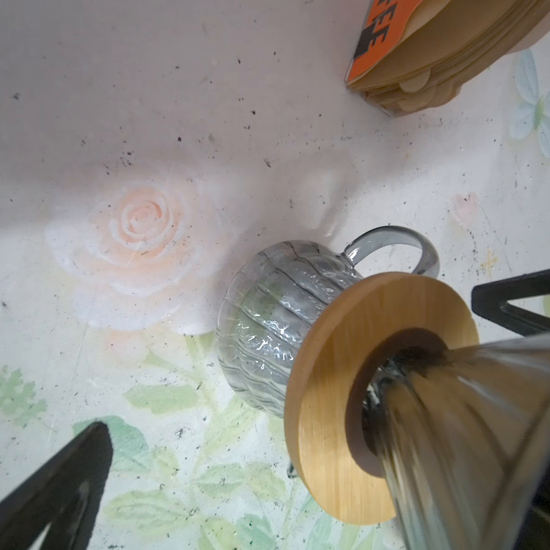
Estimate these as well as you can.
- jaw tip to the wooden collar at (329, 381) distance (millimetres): 33
